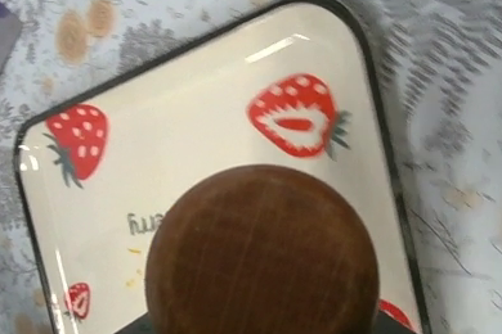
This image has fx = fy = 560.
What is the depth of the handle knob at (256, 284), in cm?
8.3
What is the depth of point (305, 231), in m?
0.08
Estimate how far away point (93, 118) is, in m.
0.43
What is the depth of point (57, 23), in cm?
44.2
